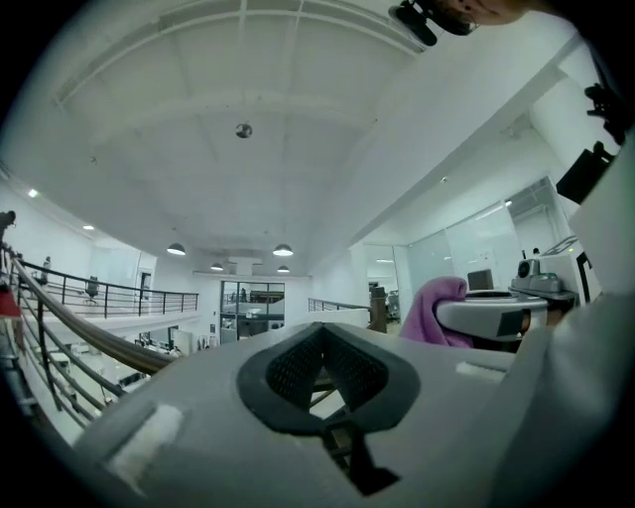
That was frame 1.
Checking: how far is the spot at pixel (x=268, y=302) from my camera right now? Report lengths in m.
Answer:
~7.43 m.
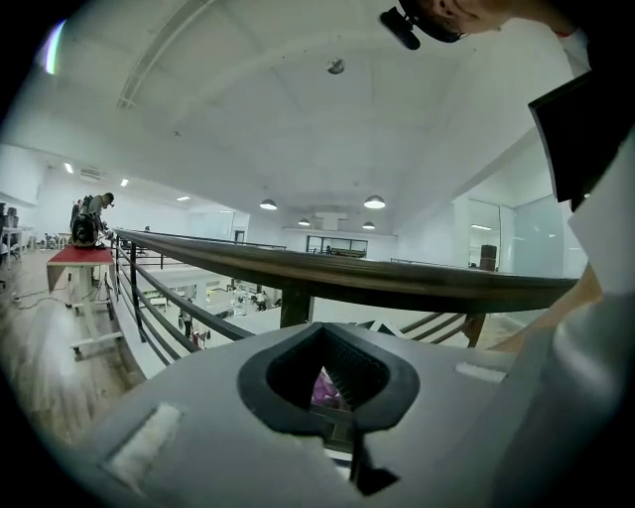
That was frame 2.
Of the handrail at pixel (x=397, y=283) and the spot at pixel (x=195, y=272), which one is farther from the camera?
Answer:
The spot at pixel (x=195, y=272).
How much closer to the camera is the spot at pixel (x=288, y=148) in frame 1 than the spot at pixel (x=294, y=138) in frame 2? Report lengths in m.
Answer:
0.68 m.
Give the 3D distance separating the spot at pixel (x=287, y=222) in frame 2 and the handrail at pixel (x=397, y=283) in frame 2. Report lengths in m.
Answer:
~8.72 m.
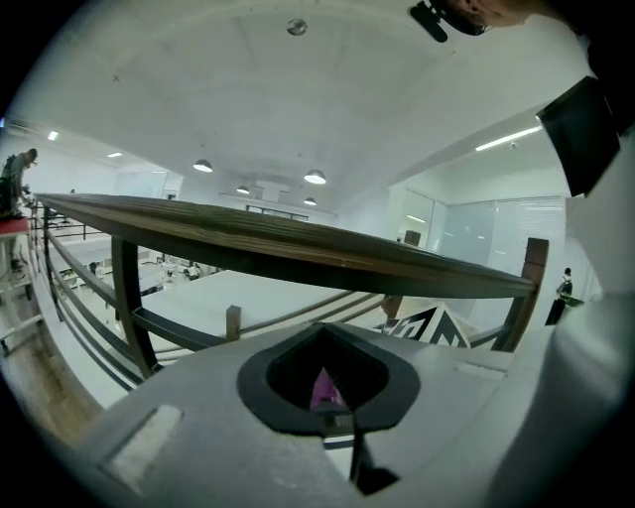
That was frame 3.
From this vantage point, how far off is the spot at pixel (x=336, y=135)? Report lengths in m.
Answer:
~3.19 m.
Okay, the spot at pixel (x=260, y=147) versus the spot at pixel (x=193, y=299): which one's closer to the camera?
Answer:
The spot at pixel (x=193, y=299).
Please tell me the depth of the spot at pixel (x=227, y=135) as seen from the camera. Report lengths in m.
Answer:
~3.46 m.
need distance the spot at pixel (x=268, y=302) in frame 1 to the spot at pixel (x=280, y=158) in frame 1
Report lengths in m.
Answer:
~6.91 m.
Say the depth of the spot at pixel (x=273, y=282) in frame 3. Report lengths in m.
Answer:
~1.71 m.
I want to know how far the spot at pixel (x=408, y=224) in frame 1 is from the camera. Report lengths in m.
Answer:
~3.56 m.
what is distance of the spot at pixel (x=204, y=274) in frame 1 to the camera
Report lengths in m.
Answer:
~6.42 m.
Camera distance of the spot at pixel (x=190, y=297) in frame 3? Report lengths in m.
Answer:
~1.64 m.
